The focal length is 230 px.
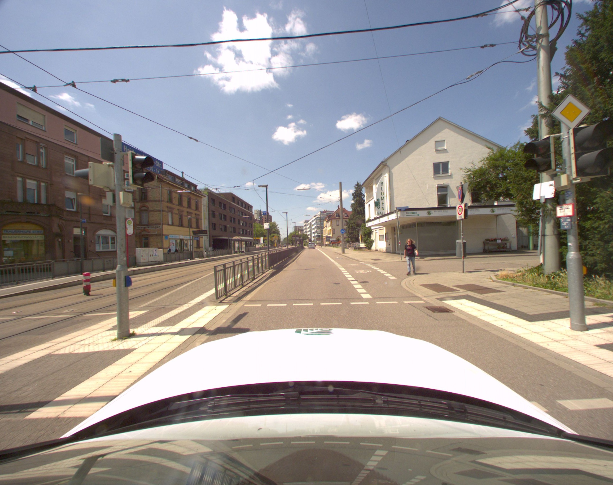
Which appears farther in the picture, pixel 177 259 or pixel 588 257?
pixel 177 259

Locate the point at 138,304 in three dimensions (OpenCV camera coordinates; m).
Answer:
(-4.89, 1.77, 6.51)

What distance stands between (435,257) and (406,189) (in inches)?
415

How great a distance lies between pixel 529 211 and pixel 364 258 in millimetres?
12244

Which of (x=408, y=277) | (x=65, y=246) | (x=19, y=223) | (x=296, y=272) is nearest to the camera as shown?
(x=408, y=277)

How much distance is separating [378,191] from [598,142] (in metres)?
22.9

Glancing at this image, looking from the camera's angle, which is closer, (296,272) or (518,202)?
(518,202)

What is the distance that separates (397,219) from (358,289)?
1384 cm

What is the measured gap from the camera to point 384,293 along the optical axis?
6726 millimetres

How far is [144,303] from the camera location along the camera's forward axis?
6.37 m

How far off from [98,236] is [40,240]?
20.8 ft

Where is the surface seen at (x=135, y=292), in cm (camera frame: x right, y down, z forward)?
(-641, 186, 836)

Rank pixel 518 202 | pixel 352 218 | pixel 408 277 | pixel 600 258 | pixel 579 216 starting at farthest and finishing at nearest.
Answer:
pixel 352 218 > pixel 408 277 > pixel 518 202 > pixel 579 216 > pixel 600 258

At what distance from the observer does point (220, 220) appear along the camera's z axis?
59.2m

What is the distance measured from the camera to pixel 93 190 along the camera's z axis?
80.9ft

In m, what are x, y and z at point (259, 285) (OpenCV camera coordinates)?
(-1.85, 1.57, 8.21)

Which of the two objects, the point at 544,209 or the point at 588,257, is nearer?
the point at 588,257

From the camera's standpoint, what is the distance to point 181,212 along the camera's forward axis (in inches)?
1630

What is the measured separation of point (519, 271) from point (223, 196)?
230ft

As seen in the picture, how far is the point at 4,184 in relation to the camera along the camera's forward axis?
17.5 metres

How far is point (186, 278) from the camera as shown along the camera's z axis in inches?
477

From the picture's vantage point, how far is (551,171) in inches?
148

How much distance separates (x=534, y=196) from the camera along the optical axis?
6.58 m
